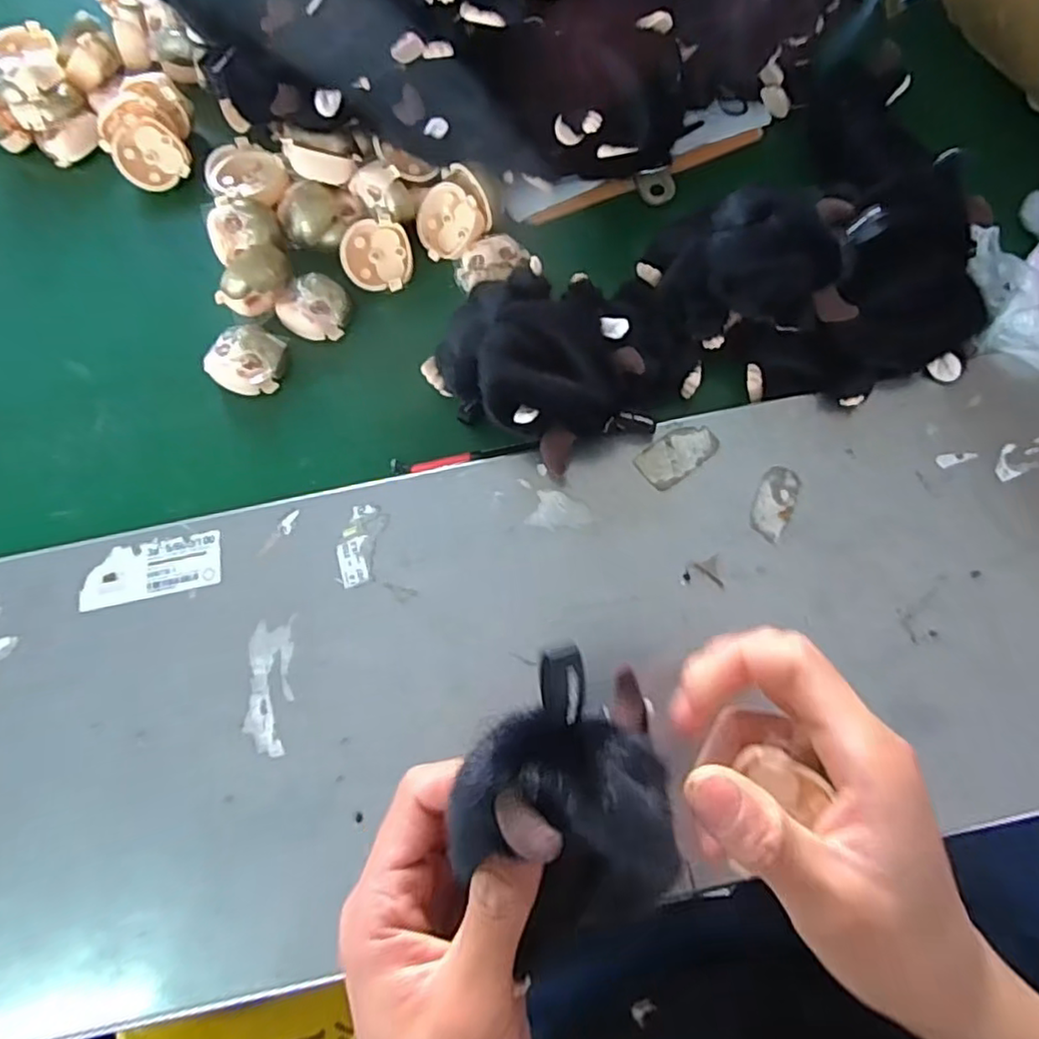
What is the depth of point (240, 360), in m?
0.42
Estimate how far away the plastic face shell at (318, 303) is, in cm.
44.4
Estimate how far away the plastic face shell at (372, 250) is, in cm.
45.1
